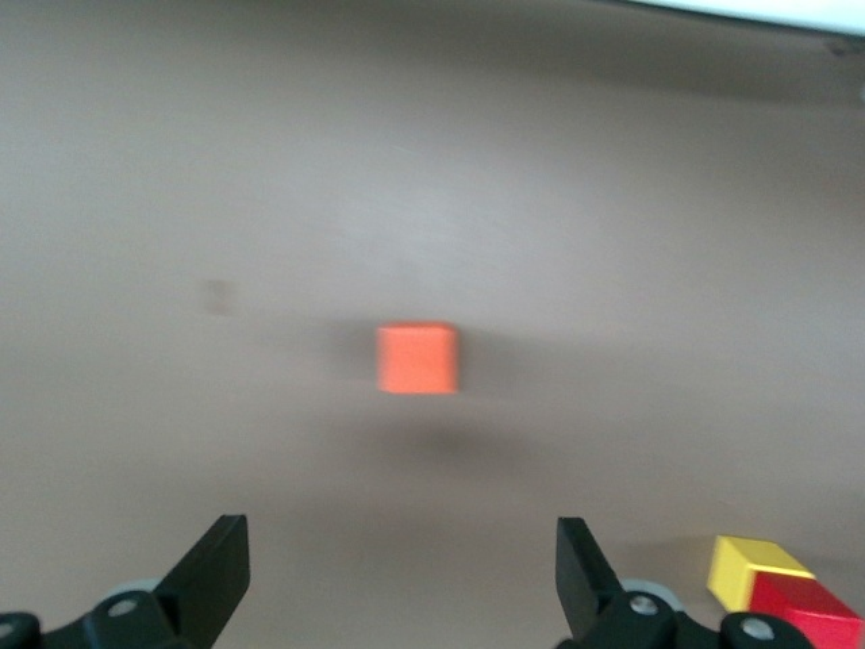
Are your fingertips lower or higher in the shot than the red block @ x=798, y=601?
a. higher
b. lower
a
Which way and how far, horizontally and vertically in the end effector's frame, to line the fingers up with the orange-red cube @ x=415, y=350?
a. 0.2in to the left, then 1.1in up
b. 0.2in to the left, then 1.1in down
a
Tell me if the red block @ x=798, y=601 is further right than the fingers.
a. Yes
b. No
a
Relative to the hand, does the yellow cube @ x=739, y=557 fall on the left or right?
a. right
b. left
a
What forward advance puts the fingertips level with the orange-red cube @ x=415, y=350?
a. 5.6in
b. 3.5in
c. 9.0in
c
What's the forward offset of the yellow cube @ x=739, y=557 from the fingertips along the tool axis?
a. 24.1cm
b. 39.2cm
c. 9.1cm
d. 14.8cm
a
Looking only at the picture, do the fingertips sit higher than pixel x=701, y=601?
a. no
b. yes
b
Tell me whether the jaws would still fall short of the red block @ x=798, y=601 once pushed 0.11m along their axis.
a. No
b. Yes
b
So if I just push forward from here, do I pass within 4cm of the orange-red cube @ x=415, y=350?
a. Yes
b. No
a
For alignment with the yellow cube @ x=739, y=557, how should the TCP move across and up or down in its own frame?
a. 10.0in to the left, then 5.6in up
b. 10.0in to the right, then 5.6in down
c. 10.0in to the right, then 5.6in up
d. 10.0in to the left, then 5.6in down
b
